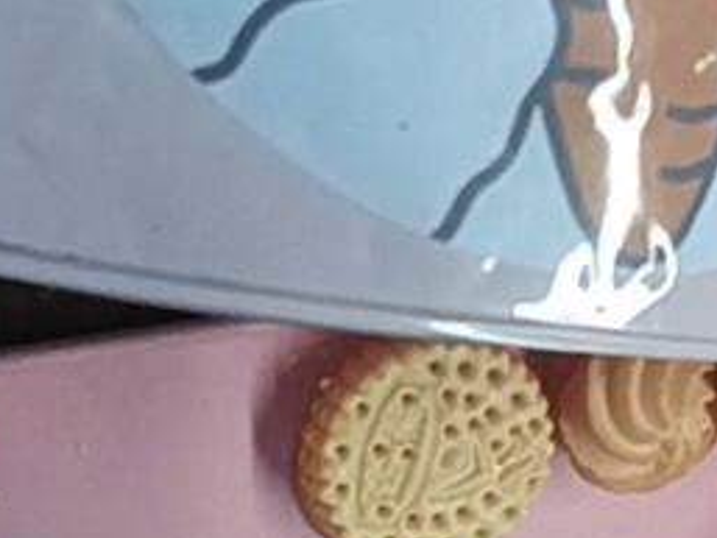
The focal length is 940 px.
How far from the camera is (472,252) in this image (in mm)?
108

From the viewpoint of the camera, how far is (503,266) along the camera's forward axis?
10.9 cm

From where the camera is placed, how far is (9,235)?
94 millimetres

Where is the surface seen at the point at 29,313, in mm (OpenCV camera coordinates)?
(-59, 9, 162)

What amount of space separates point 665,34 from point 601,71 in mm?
10

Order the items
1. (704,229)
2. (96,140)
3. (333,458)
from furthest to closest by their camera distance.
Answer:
(333,458)
(704,229)
(96,140)

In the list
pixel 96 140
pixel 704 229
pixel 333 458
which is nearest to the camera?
pixel 96 140

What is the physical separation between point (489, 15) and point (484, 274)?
3.0cm

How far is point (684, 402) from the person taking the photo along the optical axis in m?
0.177

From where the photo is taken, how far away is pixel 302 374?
177 millimetres

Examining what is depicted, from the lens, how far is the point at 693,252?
4.58 inches

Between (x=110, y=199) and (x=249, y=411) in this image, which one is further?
(x=249, y=411)

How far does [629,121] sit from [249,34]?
4.7 cm

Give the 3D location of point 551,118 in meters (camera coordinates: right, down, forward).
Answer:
(0.022, -0.017, 0.106)

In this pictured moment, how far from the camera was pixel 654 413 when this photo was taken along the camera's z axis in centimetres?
17.6

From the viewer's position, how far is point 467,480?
173mm

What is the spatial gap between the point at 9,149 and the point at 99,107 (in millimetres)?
10

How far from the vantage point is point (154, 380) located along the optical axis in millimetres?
169

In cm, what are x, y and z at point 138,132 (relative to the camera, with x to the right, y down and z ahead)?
(-2.3, -1.4, 9.5)

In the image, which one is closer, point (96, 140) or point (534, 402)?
point (96, 140)

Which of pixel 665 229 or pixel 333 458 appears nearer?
pixel 665 229

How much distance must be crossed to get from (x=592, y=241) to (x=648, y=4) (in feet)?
0.097

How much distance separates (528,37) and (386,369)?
7.6 centimetres
